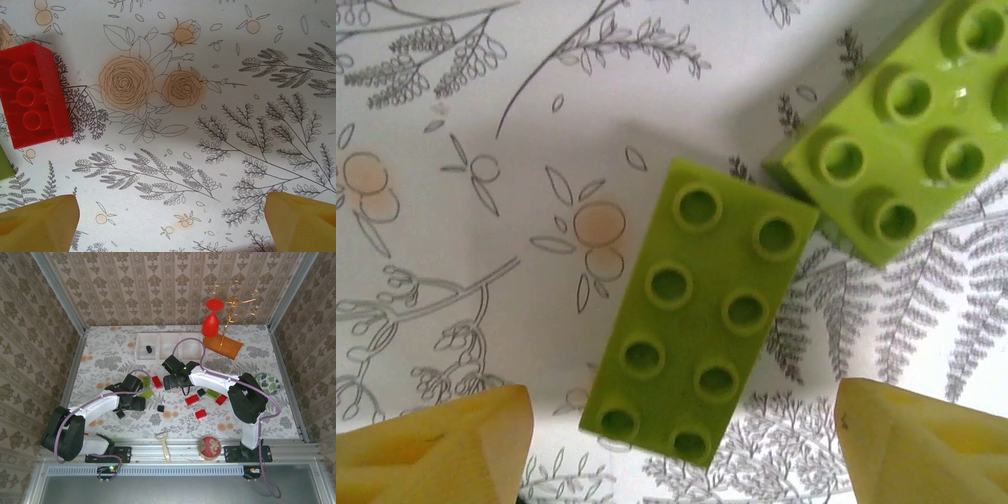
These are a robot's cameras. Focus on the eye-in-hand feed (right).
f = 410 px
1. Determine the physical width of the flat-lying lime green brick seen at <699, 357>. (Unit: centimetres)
3.1
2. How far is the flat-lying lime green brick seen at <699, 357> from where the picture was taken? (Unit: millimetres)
86
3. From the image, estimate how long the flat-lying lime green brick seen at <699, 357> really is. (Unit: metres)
0.063
